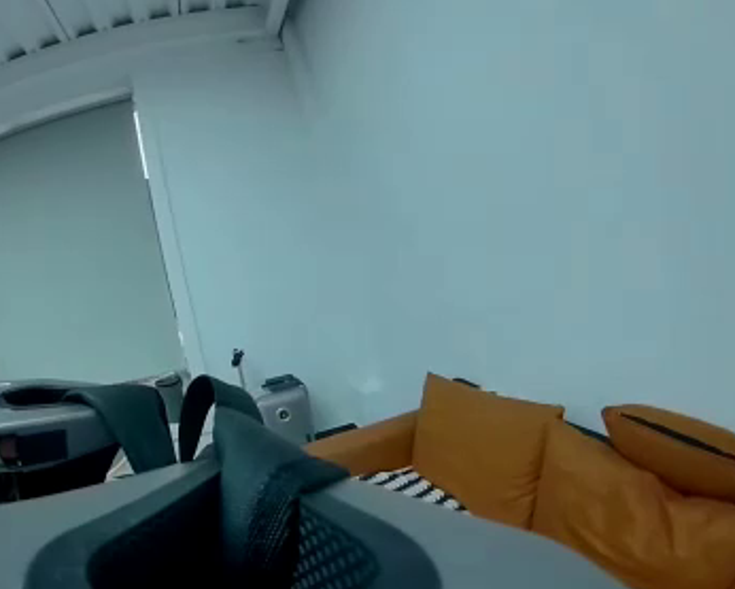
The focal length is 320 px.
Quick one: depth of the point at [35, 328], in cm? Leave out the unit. 129.7
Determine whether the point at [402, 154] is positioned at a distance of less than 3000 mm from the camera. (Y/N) Y.
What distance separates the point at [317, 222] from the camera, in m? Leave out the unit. 1.961
